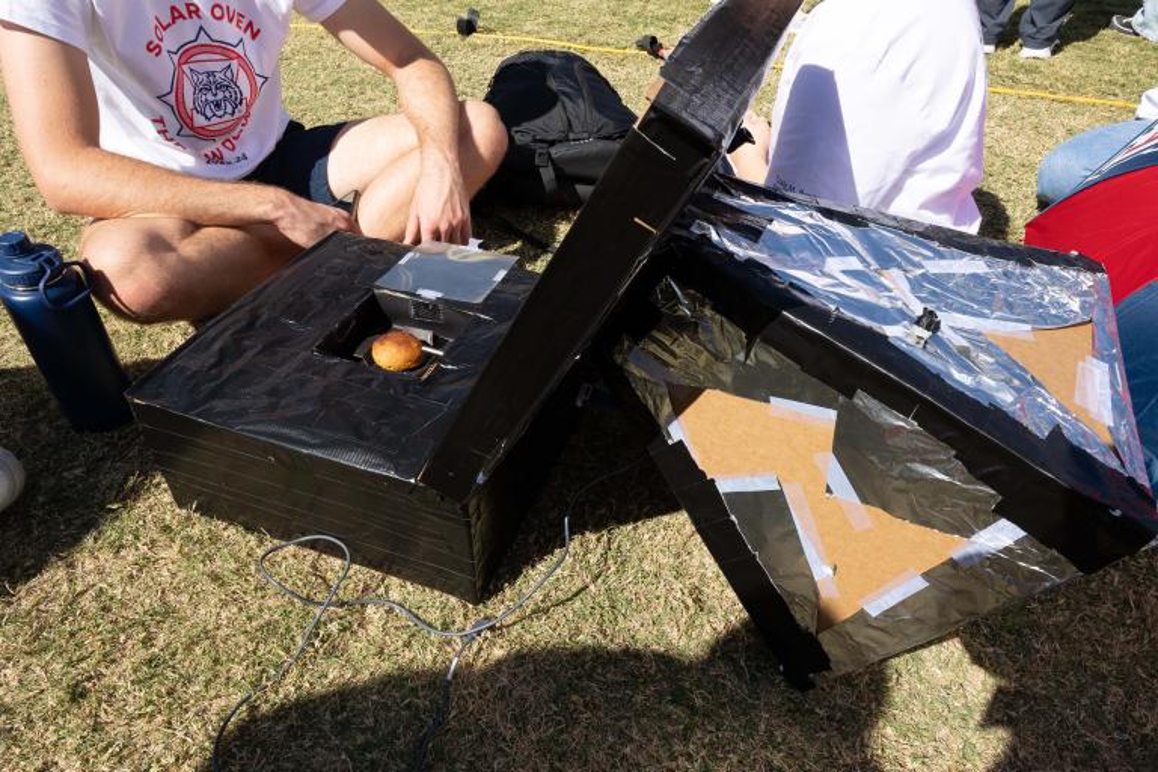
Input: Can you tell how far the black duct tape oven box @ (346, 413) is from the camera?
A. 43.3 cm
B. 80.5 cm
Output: B
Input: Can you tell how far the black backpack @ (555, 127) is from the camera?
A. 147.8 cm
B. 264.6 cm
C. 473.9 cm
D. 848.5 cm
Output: A
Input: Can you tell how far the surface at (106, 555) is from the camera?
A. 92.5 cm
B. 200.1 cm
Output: A
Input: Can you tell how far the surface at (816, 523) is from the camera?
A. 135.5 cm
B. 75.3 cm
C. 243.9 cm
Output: B
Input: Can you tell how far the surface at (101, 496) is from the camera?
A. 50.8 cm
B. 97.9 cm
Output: B
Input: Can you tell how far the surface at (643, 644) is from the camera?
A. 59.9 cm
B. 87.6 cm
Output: B
